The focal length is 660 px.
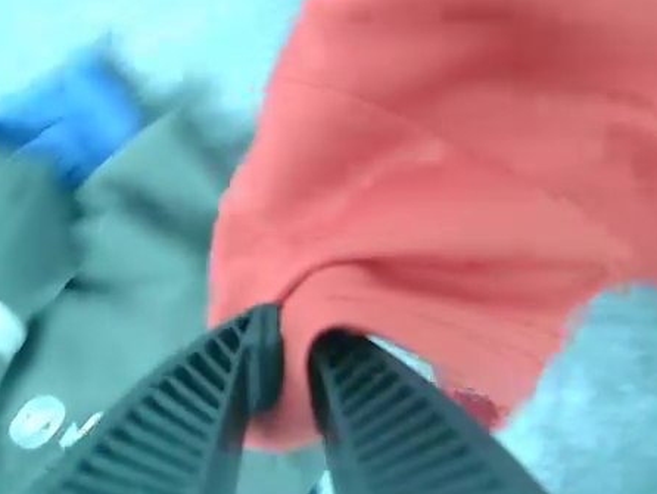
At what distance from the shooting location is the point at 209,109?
0.765 ft

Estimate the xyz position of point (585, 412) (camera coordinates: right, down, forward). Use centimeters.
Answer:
(8.7, 5.6, 23.1)

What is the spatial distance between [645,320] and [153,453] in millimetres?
183

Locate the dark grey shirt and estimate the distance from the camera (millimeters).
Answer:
(44, 329), 195 millimeters

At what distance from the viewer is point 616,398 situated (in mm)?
228

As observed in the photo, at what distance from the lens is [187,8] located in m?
0.229

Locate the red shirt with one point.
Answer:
(485, 151)

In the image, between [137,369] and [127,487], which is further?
[137,369]

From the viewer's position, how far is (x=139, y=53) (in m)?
0.234

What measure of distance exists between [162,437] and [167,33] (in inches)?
6.83

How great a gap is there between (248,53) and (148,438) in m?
0.164

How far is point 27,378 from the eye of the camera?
195mm

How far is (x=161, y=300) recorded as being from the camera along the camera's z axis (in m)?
0.198

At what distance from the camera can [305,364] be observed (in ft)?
0.398

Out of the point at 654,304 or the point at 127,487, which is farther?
the point at 654,304

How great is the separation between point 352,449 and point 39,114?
0.183 m

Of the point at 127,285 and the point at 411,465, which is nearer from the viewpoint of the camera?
the point at 411,465

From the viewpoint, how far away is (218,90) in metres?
0.232

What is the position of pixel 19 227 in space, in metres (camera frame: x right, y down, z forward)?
(-0.089, -0.006, 0.192)
